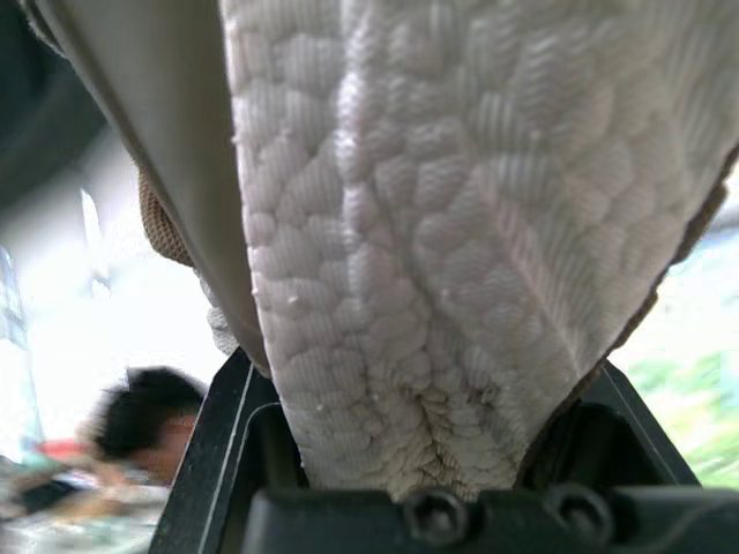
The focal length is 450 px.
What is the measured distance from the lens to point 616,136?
6.4cm

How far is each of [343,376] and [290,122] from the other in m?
0.04

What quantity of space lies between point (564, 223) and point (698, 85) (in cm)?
2.5

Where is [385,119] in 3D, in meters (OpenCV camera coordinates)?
(0.002, -0.022, 0.063)

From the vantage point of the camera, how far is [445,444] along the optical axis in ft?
0.22

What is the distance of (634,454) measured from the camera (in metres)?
0.06

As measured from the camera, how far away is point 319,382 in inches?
2.42

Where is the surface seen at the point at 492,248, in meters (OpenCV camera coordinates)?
(0.019, -0.005, 0.069)

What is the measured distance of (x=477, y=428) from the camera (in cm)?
6.5

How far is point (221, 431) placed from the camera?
6.3cm

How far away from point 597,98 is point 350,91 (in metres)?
0.03

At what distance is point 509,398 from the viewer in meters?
0.06

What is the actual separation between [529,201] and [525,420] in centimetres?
3.2

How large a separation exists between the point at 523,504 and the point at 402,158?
48mm

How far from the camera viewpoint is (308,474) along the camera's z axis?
67mm

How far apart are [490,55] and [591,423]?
0.179ft

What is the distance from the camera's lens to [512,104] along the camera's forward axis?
0.06m

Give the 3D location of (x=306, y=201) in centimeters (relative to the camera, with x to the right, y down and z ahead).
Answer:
(-1.0, -1.2, 6.9)
